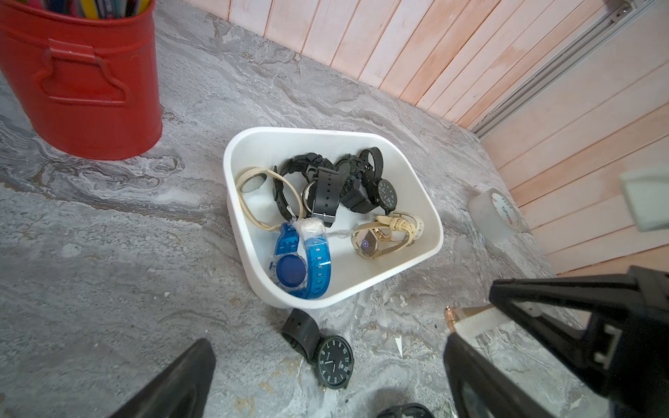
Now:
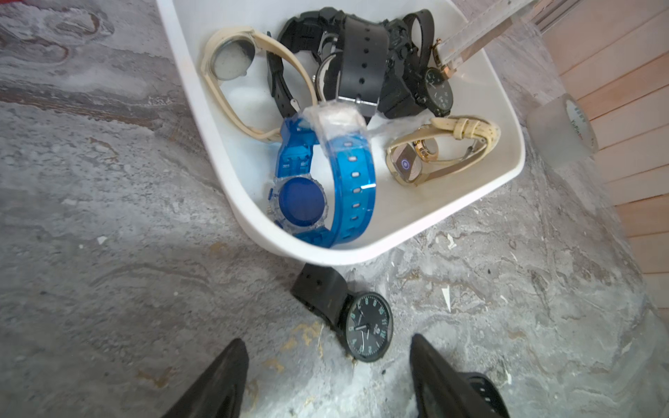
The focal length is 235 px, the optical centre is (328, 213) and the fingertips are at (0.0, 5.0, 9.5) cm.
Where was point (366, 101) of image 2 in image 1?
[329, 215]
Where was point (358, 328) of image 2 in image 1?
[326, 362]
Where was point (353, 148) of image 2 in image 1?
[318, 244]
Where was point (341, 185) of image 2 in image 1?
[311, 263]
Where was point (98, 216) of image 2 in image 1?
[166, 279]
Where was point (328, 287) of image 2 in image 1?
[304, 326]
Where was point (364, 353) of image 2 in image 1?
[331, 382]
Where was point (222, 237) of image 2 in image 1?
[238, 294]
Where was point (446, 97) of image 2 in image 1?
[392, 198]
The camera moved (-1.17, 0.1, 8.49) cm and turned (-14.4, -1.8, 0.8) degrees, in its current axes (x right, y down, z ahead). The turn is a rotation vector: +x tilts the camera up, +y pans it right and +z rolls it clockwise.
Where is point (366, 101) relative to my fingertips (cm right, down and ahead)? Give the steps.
Same point in image 1: (329, 215)
Lens distortion: small, but non-square pixels can throw off triangulation
Estimated depth ≈ 11.3 cm
Right of the camera ≈ 1.8 cm
Down from the camera ≈ -5.1 cm
From the fingertips = (right, down, depth) - fingertips = (1.8, -5.1, 11.3) - (0.0, 5.0, 9.5) = (1.8, -10.1, 1.8) cm
Would the fingertips close on that exact spot? no
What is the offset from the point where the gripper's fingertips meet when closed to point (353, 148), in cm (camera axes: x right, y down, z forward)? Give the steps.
Same point in image 1: (318, 244)
Lens distortion: small, but non-square pixels can throw off triangulation
Estimated depth ≈ 9.2 cm
Right of the camera ≈ 1.0 cm
Down from the camera ≈ -2.4 cm
From the fingertips = (right, down, depth) - fingertips = (1.0, -2.4, 9.2) - (0.0, 5.0, 9.5) = (1.0, -7.4, -0.3) cm
Would the fingertips close on that exact spot? no
